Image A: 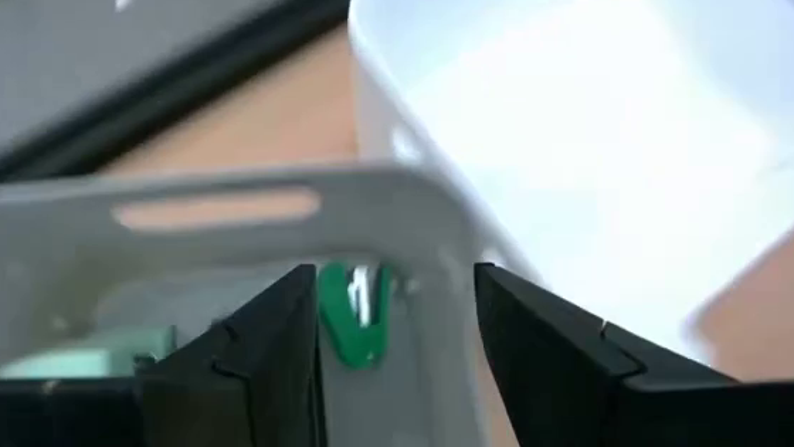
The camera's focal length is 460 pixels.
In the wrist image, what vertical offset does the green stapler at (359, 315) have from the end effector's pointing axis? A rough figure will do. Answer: 0.04 m down
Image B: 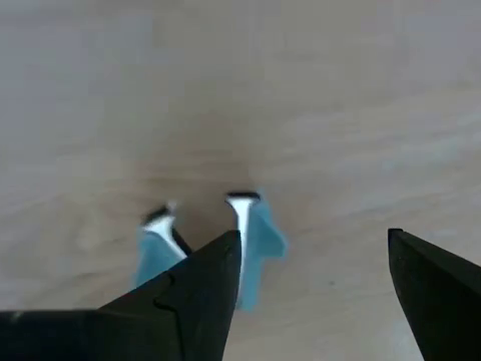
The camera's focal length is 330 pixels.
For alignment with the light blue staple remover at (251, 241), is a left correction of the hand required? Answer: yes
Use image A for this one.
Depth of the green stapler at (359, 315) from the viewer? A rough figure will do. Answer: 0.17 m
